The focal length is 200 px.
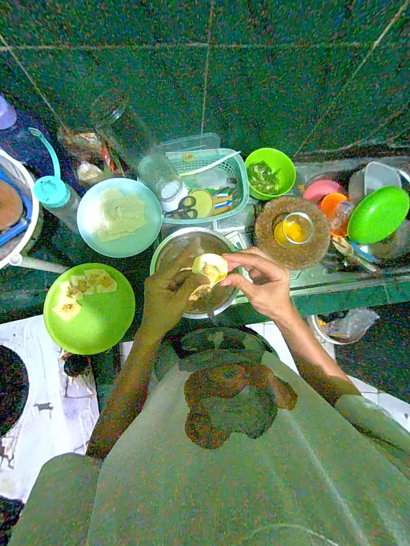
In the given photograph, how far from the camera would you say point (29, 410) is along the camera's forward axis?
480 millimetres

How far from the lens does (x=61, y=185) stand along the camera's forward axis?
41.0 centimetres

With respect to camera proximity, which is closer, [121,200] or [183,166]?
[121,200]

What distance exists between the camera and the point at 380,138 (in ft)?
2.001

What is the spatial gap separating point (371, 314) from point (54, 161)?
4.300 ft

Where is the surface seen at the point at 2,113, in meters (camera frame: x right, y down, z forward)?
(-0.343, -0.270, 0.346)

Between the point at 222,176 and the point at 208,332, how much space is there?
438 mm

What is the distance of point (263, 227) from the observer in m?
0.570

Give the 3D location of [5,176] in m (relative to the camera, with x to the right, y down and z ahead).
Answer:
(-0.438, -0.211, 0.448)

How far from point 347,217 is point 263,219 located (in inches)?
12.36

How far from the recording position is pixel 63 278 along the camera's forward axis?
1.595ft

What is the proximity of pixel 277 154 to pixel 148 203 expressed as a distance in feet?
1.412

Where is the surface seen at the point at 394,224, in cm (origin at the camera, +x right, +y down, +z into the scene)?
(63.0, -16.0, 67.9)

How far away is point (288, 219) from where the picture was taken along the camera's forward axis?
0.589 meters

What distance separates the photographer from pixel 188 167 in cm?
56.6

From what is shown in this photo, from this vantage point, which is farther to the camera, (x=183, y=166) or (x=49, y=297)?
(x=183, y=166)

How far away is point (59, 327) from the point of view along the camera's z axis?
0.468 metres

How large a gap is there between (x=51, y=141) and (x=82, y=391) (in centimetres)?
59.1

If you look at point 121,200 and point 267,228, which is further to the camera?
point 267,228

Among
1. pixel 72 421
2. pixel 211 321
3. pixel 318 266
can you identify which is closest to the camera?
pixel 211 321

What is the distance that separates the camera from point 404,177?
0.732 metres

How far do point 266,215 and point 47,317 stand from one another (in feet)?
1.957

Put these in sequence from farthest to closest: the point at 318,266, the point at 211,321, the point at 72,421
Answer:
the point at 318,266 > the point at 72,421 > the point at 211,321
